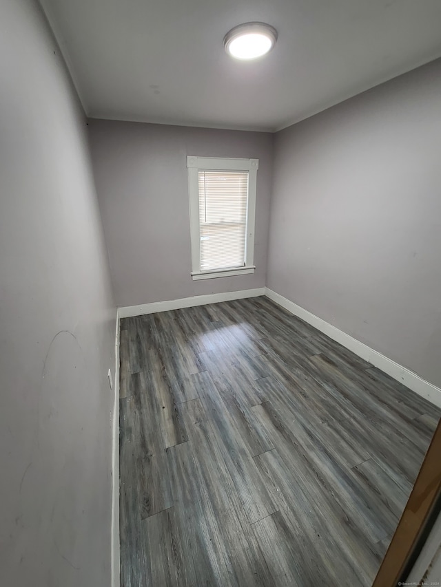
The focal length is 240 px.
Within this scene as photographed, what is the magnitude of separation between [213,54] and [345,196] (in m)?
1.64

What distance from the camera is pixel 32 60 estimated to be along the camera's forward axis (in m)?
0.85

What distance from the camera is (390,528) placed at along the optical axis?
1.18 meters

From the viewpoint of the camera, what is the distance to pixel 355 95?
2.12 metres

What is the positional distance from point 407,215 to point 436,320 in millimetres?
837

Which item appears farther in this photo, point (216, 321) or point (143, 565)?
point (216, 321)

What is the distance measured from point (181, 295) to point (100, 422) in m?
2.37

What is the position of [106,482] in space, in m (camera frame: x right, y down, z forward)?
(-0.54, 0.90, 1.16)

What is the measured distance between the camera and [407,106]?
5.91 ft

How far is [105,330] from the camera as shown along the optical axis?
1.86m

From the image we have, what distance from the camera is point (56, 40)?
4.31 ft

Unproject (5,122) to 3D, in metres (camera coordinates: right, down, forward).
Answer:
(-0.52, -0.41, 0.58)

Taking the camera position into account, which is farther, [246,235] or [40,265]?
[246,235]

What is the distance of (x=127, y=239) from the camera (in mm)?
3014

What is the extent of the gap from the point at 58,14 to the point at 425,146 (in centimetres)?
235

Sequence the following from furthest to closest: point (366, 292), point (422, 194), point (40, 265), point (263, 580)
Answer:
1. point (366, 292)
2. point (422, 194)
3. point (263, 580)
4. point (40, 265)

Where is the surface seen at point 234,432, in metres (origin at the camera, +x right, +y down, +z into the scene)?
(0.10, 0.97, 1.70)

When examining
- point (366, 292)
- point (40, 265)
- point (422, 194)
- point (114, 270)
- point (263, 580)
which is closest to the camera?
point (40, 265)

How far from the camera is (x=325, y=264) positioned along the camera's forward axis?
2.75 meters

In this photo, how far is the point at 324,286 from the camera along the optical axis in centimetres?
281

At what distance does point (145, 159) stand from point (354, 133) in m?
2.18

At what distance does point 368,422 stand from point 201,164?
10.3 ft

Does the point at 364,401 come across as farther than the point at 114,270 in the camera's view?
No
